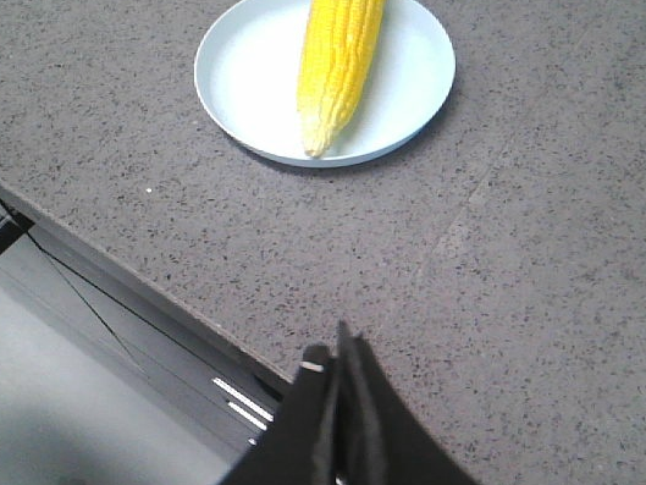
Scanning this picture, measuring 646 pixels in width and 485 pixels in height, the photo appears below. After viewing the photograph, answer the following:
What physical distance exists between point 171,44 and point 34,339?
77.7 cm

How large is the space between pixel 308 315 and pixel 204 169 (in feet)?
0.425

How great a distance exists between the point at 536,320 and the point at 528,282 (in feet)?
0.078

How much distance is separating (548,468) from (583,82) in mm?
272

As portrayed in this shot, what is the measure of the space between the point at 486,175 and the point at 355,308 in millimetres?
128

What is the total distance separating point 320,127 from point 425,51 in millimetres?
122

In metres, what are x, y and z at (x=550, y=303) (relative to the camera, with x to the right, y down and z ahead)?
(0.129, 0.035, 0.344)

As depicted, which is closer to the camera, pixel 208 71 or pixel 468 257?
pixel 468 257

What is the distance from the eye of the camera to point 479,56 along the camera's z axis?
448mm

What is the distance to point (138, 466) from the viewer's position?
3.184ft

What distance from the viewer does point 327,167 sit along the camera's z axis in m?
0.400

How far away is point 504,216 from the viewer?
0.375 metres

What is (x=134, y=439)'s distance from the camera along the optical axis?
98.5cm

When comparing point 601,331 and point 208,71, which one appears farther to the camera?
point 208,71

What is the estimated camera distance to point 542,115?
16.38 inches

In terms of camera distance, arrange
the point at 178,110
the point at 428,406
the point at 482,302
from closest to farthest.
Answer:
1. the point at 428,406
2. the point at 482,302
3. the point at 178,110

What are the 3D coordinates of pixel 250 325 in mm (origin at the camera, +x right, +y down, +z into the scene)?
(-41, 47, 344)

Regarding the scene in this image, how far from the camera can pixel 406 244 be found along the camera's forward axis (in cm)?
36.7

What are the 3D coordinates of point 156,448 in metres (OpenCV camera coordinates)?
(-0.265, 0.329, 0.980)

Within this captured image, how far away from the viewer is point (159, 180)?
40.0 cm

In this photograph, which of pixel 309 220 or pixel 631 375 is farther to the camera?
pixel 309 220

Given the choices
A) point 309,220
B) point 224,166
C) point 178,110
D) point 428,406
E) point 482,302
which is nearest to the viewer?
point 428,406

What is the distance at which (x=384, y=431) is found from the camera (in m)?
0.082
